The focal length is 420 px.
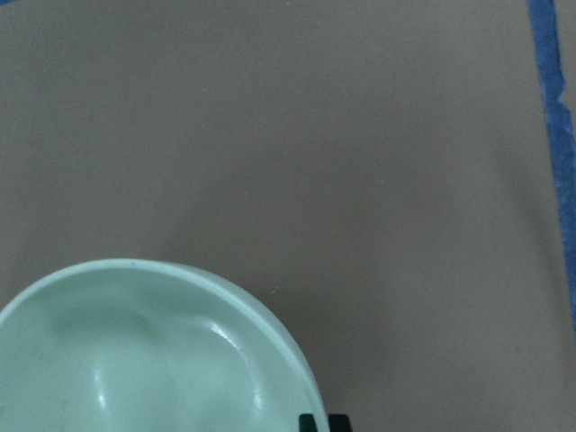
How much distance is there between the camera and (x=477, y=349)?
0.180m

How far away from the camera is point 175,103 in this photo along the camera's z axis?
0.617 feet

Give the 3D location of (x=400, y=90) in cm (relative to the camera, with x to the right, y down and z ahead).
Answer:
(4.7, -5.2, 17.4)

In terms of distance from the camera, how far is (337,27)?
175mm

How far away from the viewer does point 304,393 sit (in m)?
0.170

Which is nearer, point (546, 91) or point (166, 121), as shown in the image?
point (546, 91)

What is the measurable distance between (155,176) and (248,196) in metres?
0.045

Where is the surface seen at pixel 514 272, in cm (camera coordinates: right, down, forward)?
(9.5, 2.4, 17.5)

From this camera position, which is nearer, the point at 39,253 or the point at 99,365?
the point at 99,365

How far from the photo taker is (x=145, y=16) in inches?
7.32

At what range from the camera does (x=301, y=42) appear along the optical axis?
0.582 feet

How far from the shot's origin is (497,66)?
0.549 feet

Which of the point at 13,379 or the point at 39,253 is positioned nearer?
the point at 13,379

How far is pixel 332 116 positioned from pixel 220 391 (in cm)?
12.9

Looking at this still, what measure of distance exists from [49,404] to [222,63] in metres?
0.164

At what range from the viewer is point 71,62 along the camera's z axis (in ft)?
0.633

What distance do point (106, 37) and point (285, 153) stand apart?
98 mm

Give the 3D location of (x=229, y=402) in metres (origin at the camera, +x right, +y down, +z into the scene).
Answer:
(-0.026, 0.082, 0.182)

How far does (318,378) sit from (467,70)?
0.148 meters

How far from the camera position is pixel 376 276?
18.3 centimetres

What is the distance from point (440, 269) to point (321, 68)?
0.100 metres
